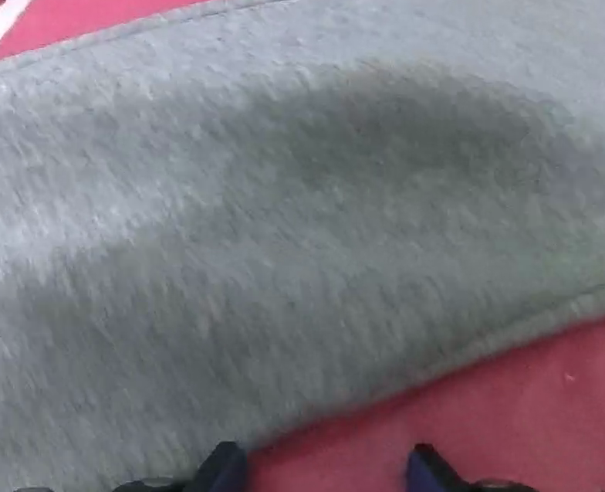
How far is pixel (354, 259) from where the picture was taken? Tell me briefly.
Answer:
Roughly 16.4cm from the viewpoint.
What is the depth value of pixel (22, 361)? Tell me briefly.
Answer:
15.2cm from the camera.
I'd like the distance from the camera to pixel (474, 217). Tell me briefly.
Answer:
Roughly 17.0cm from the viewpoint.
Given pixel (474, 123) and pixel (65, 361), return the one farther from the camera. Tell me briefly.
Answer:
pixel (474, 123)
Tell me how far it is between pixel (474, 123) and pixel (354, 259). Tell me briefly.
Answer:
Somewhere around 6.2cm.
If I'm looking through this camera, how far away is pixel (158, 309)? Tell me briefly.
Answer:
Looks like 15.6cm.
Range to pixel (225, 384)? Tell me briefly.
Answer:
15.3cm, roughly.
